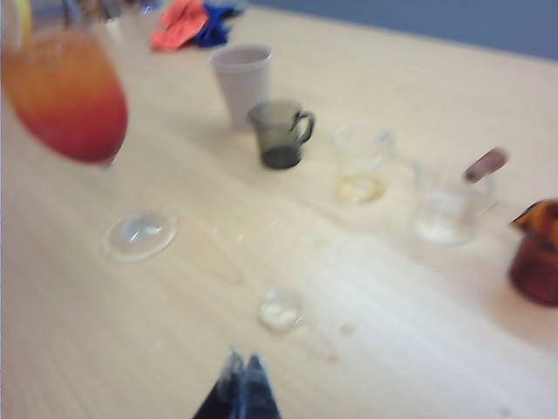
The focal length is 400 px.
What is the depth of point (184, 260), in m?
0.367
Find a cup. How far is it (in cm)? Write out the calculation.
Position in the image: (242, 56)
Opposite edges: (222, 93), (269, 77)
Span in the image = sqrt((269 - 222)^2 + (93 - 77)^2) = 50 px
True span ≈ 6.1 cm
Distance from the camera = focal length * true span / span in the image = 400 * 6.1 / 50 = 48.8 cm
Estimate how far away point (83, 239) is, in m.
0.402
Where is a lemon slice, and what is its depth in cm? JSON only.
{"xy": [14, 41], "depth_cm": 27.5}
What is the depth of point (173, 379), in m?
0.283
